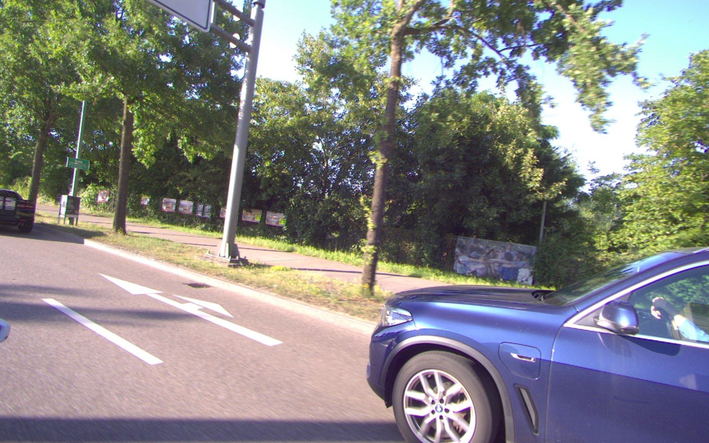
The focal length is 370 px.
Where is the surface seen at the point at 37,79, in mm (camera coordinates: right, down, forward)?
(-14540, -6256, 17328)

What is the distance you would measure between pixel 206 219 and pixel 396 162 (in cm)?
1370

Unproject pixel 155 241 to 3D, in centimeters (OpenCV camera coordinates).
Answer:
(-724, 70, 1353)

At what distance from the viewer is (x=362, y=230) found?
62.6ft

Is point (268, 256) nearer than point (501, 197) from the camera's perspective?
Yes

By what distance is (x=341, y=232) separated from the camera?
19.6 metres

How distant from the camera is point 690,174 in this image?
12721 millimetres

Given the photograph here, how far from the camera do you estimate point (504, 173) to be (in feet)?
55.5

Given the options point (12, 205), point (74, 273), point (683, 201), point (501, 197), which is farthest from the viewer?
point (501, 197)

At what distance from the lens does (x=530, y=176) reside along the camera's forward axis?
14.8 m

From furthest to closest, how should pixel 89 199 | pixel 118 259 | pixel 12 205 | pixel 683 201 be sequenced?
1. pixel 89 199
2. pixel 683 201
3. pixel 12 205
4. pixel 118 259

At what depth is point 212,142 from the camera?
14.4 meters

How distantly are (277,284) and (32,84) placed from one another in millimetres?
17310

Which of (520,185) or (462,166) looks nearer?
(462,166)

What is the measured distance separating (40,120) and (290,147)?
1369cm

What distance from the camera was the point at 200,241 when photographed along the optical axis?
1603 cm

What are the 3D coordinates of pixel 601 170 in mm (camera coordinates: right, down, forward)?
(12127, -2387, 18130)

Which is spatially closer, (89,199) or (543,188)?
(543,188)

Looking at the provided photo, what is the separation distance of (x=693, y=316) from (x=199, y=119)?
42.7ft

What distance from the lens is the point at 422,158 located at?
1521 cm

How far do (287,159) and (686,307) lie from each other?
15.9 m

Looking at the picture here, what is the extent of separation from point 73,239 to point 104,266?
5159 millimetres

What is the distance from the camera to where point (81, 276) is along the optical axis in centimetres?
711
